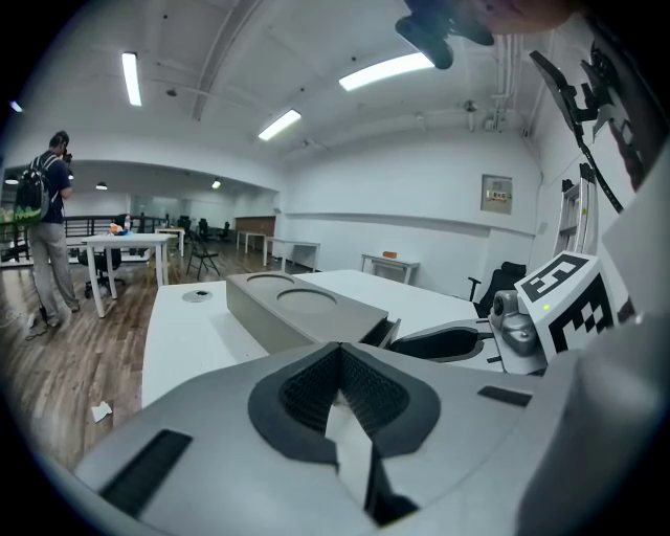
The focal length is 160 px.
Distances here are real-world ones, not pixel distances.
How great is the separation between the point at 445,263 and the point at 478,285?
23.50 inches

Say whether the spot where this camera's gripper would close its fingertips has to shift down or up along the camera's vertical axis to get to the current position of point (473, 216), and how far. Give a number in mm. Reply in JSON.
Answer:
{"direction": "up", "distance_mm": 772}

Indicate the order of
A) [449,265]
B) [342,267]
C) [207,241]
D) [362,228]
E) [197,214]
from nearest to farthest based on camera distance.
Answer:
1. [449,265]
2. [362,228]
3. [342,267]
4. [197,214]
5. [207,241]

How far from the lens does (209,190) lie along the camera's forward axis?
4.48 metres

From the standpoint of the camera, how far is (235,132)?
285.7 centimetres

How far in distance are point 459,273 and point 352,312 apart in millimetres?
2595

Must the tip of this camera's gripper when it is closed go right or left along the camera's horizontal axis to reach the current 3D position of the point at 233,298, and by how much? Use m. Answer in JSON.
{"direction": "left", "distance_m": 0.172}

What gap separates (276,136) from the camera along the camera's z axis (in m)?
3.11

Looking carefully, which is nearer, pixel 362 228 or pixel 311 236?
pixel 362 228

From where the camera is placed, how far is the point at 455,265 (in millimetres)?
2075

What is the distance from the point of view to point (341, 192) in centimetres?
319.9

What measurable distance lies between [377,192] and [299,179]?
2424 millimetres

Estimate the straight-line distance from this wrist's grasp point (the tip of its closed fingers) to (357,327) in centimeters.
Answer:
4.9

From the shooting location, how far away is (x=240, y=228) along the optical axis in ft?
18.50

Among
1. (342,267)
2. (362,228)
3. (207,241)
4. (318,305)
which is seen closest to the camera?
(318,305)

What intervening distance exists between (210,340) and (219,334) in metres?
0.02

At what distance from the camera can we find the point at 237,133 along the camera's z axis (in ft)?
9.53

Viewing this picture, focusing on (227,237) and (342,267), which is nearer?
(342,267)

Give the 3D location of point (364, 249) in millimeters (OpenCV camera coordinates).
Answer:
(526, -326, 3048)

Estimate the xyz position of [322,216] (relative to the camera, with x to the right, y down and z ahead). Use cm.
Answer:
(-35.2, -119.4, 366.0)

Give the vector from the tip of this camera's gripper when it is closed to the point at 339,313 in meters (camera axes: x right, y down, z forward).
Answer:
(-0.006, 0.002, 0.073)

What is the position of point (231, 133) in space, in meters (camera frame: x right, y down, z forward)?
(-2.645, -3.328, 2.818)

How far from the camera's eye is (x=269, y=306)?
0.17 meters

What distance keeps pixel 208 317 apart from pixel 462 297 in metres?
2.80

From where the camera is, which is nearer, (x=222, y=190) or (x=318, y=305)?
(x=318, y=305)

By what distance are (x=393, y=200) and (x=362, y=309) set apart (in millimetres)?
2798

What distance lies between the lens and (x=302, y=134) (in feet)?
9.73
